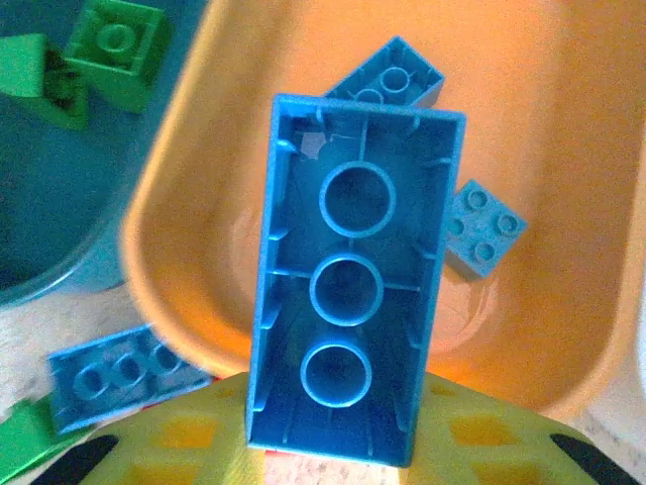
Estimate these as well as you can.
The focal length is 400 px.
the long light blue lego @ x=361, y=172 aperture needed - 0.032 meters
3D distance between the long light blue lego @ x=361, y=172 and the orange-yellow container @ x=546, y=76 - 0.171 meters
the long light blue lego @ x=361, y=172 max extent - 0.066 meters
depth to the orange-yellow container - 0.194 meters
